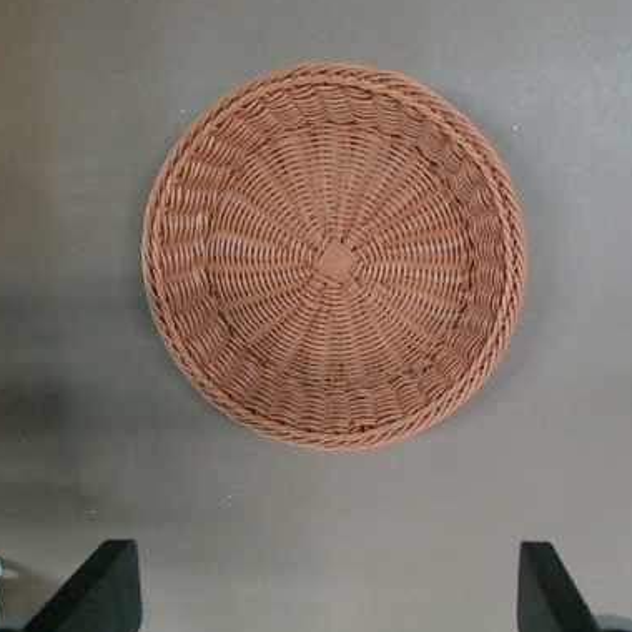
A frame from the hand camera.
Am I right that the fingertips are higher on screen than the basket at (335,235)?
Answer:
No.
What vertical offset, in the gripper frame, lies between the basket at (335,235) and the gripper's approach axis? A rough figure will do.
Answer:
3 inches up.
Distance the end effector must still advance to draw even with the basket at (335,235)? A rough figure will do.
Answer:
15 inches.
